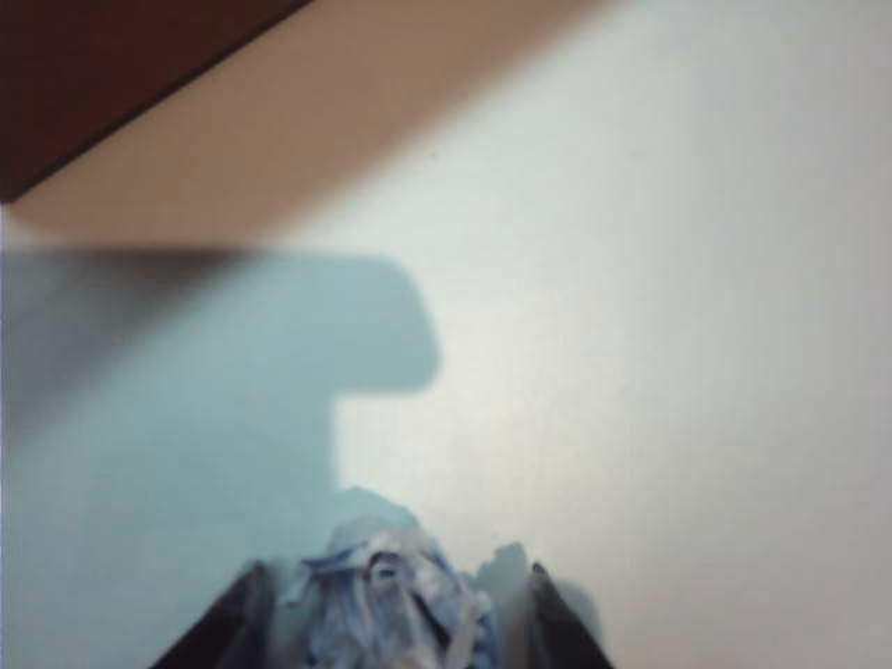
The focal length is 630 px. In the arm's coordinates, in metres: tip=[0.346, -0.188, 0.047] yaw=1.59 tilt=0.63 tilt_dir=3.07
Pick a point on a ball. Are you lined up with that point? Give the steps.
Ball: pixel (386, 600)
Where the gripper would land, going straight down: (397, 573)
Error right in the image ≈ -0.001 m
Error up in the image ≈ -0.004 m
Image right, in the arm's axes = (cos(yaw), sin(yaw)) = (cos(1.59), sin(1.59)) = (-0.019, 1.000)
Image up, in the arm's axes = (-sin(yaw), cos(yaw)) = (-1.000, -0.019)
Move = error right × image right + error up × image up = -0.001 × (-0.019, 1.000) + (-0.004) × (-1.000, -0.019) = (0.004, -0.001) m
New position = tip + move = (0.346, -0.188) + (0.004, -0.001) = (0.350, -0.189) m
Distance to move = √(0.004² + (-0.001)²) = 0.004 m
Lined up (within 0.02 m)? 0.004 < 0.02, so yes
